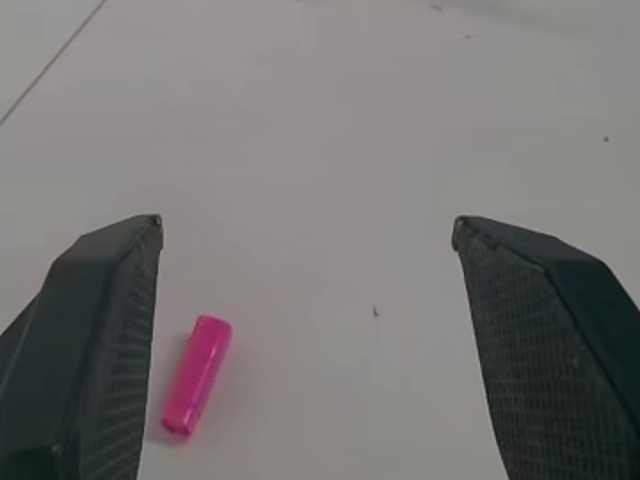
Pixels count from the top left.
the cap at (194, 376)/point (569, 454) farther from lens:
The cap at (194, 376).
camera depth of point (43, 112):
258 millimeters.
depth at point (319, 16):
307 millimeters.
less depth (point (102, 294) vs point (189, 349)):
Point (102, 294).
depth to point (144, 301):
87 millimeters.
